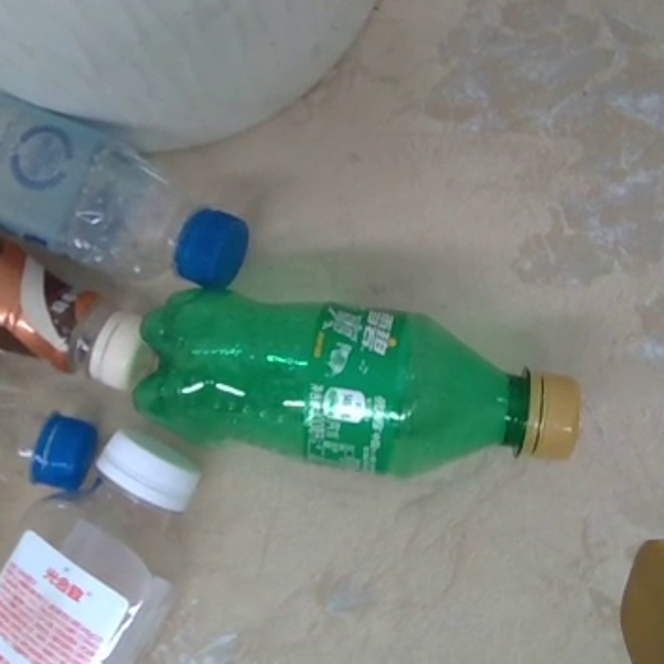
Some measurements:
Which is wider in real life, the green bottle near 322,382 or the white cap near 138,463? green bottle
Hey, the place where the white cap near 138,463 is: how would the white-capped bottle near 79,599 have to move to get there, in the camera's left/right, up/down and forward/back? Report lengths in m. 0.020 to the right, then 0.049 up, then 0.010 forward
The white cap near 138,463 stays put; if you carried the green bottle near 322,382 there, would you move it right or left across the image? left
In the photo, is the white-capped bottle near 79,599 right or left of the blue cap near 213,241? left
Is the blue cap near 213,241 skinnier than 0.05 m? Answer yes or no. yes
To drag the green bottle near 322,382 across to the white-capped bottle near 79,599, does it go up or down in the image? down
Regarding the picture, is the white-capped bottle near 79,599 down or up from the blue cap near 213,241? down
